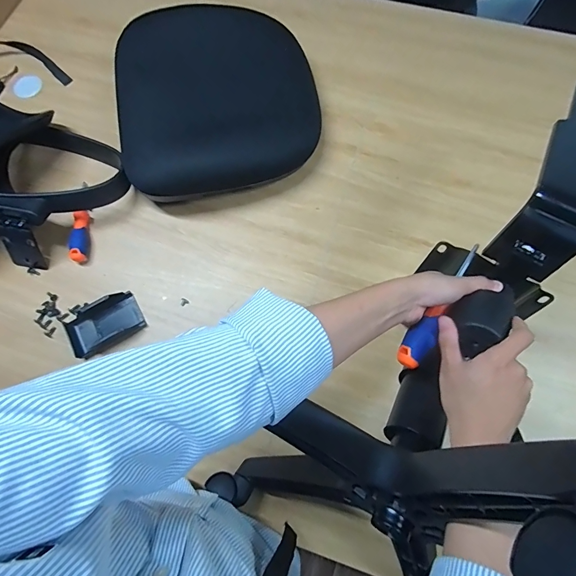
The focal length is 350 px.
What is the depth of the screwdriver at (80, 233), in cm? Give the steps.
Edge pixels: (81, 210), (78, 264)
Physical size across the line of sight ≈ 10.8 cm
Size in the image = √((81 - 78)² + (264 - 210)²) = 54 px
Distance = focal length · physical size / size in the image = 350 · 10.8 / 54 = 70.0 cm
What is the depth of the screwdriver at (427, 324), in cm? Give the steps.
Edge pixels: (469, 250), (418, 366)
Physical size across the line of sight ≈ 15.5 cm
Size in the image = √((469 - 418)² + (366 - 250)²) = 127 px
Distance = focal length · physical size / size in the image = 350 · 15.5 / 127 = 42.7 cm
